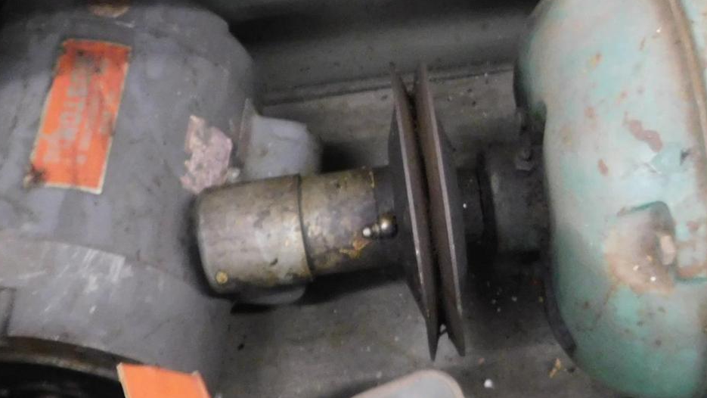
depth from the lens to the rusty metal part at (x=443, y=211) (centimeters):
53.4
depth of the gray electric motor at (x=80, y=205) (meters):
0.584
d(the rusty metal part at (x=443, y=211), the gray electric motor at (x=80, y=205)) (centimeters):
21.0
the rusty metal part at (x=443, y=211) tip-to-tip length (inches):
5.8
